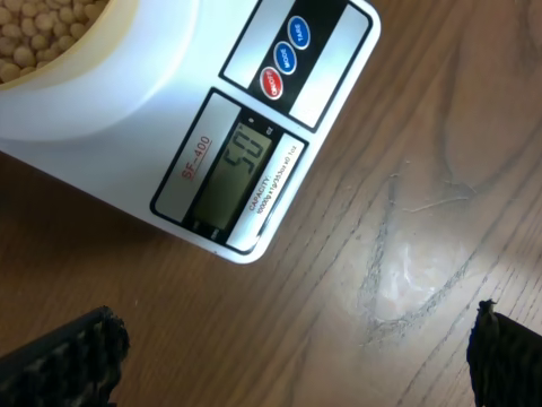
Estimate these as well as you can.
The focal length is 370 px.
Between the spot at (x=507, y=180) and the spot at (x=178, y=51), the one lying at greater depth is the spot at (x=507, y=180).
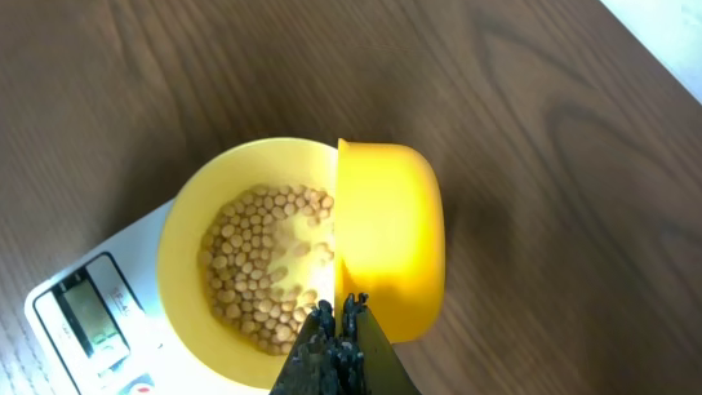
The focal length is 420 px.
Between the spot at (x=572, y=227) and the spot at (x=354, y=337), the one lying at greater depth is the spot at (x=572, y=227).
